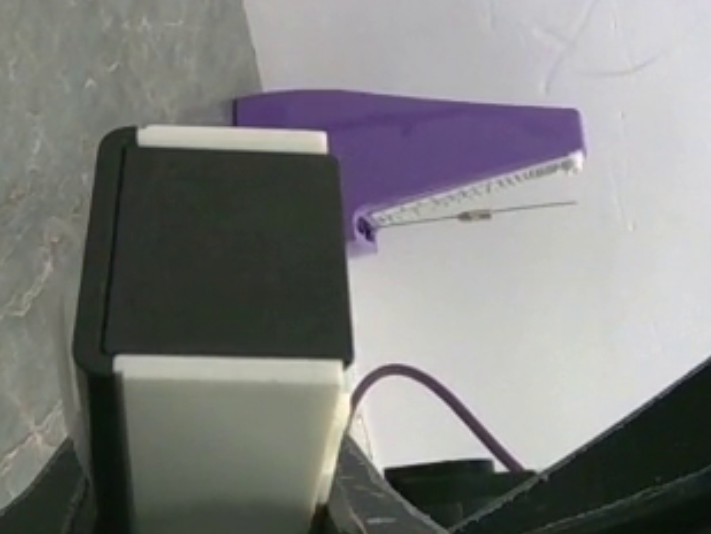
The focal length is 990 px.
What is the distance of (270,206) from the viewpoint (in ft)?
0.30

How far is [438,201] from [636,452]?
0.43 m

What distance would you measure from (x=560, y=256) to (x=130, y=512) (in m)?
0.71

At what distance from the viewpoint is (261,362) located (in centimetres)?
8.3

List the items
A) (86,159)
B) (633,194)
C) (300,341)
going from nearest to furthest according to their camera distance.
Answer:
(300,341) → (86,159) → (633,194)

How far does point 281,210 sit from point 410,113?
0.52 metres

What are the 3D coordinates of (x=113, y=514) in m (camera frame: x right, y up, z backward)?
(-0.025, -0.025, -0.099)

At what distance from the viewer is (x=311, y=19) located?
723 millimetres

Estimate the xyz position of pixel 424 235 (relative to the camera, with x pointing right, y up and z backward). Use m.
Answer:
(0.050, 0.024, -0.788)

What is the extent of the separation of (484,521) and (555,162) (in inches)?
16.68

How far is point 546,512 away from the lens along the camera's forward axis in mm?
187

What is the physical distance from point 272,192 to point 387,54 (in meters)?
0.65

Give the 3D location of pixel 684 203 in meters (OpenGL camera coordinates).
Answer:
(0.235, 0.045, -0.759)

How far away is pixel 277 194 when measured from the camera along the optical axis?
93 mm

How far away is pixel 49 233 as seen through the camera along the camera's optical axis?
35.0cm

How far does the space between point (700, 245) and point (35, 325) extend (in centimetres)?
57.1

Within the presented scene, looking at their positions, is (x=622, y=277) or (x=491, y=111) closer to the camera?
(x=491, y=111)

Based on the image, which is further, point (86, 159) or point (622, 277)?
point (622, 277)

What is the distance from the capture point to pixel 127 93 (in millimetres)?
444

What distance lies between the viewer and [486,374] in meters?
0.83

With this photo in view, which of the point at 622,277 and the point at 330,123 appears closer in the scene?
the point at 330,123

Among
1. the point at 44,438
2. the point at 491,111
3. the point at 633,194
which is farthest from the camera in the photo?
the point at 633,194

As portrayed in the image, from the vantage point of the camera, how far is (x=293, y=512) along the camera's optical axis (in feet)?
0.33
